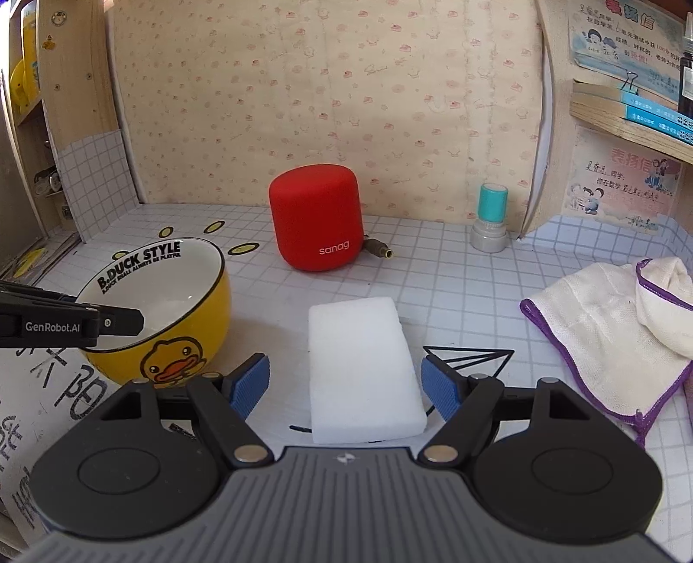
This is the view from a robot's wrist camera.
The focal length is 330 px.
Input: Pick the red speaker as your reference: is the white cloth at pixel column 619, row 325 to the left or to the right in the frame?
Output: right
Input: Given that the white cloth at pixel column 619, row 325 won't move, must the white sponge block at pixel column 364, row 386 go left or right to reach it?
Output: right
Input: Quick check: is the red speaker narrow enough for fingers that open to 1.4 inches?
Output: no
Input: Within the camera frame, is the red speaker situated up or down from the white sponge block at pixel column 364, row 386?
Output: up
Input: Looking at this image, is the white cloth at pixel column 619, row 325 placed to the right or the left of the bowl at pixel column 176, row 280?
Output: right
